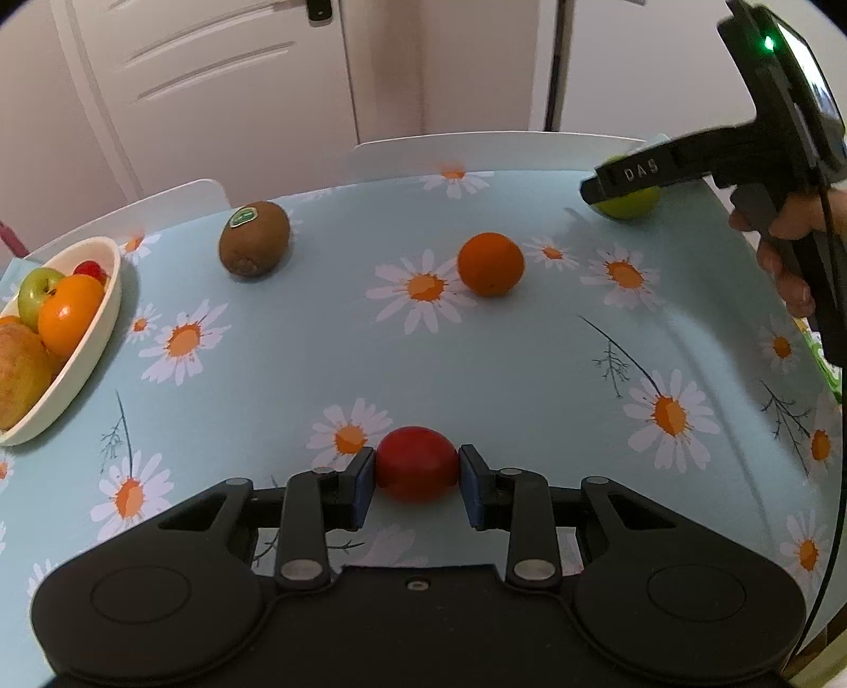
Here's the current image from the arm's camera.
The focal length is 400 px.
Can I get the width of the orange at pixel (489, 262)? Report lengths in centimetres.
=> Looks like 3.6 cm.
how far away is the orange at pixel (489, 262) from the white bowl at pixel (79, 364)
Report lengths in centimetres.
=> Roughly 25.6 cm.
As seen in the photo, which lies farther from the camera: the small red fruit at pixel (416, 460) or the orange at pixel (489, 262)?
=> The orange is the more distant one.
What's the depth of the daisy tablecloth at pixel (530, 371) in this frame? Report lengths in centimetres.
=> 19.7 cm, roughly.
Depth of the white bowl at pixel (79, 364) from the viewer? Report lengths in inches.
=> 7.0 in from the camera.
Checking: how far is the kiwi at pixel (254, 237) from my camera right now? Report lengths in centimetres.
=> Looks like 22.0 cm.
